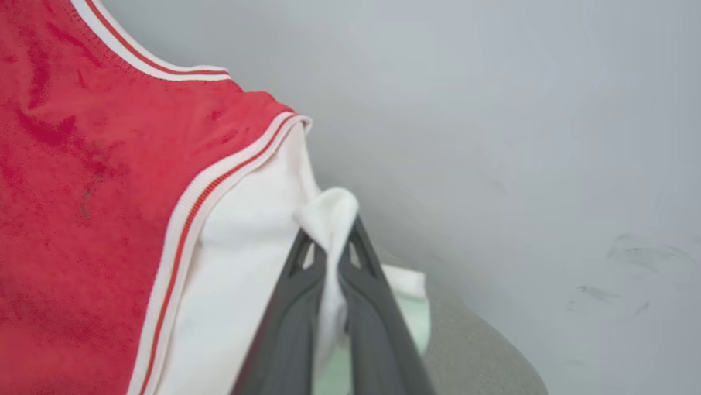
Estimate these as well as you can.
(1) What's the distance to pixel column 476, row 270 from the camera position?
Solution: 622 mm
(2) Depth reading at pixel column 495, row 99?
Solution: 441 mm
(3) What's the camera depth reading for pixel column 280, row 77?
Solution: 528 mm
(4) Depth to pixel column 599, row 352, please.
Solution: 631 mm
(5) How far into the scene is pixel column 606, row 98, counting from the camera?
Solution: 398 mm
